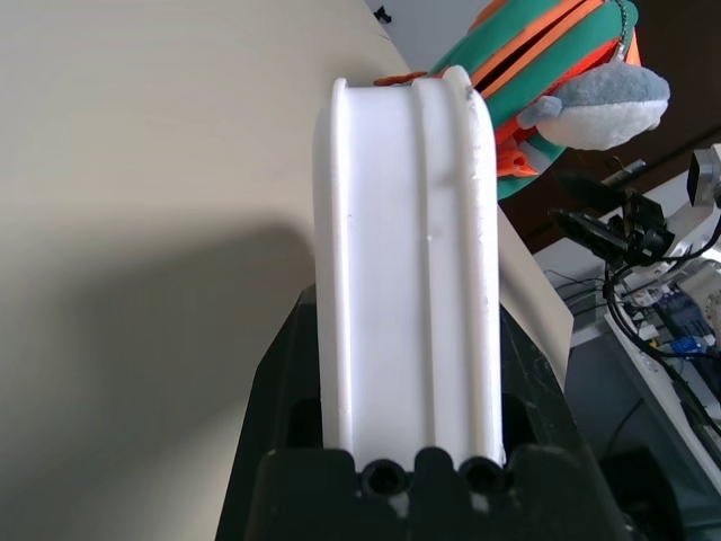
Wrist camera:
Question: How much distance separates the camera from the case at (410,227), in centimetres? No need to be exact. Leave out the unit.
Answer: 7

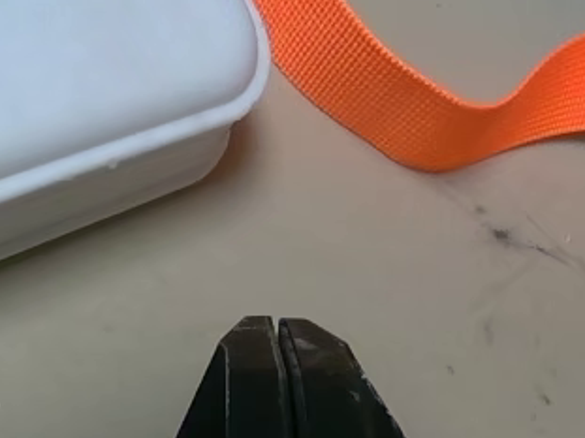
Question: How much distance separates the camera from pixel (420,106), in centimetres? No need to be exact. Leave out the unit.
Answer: 16

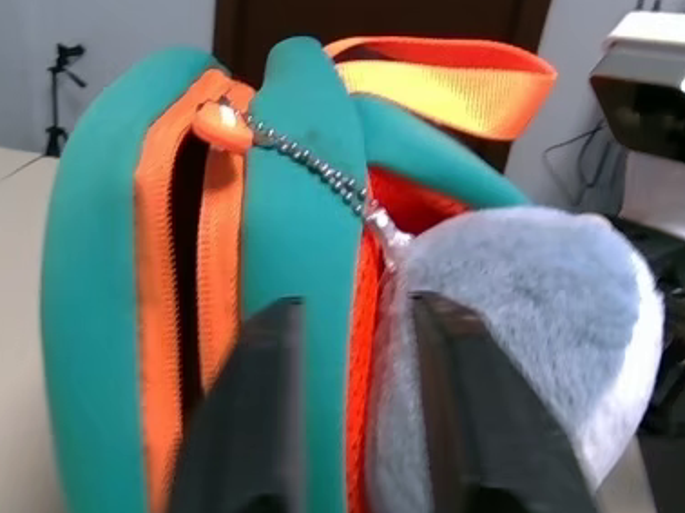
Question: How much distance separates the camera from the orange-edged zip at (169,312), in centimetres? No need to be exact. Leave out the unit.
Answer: 17

